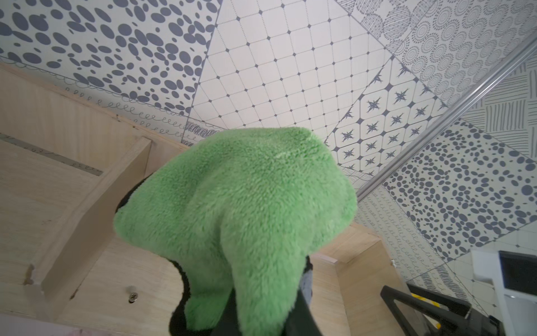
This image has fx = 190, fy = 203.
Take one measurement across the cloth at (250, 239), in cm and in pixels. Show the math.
Real span ≈ 8.5 cm
Edges: (198, 142), (289, 312)
Span in pixels = √((289 − 198)² + (312 − 142)²) = 193 px
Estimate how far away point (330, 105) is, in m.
0.543
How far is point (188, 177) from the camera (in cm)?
10.1
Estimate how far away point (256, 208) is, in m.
0.071
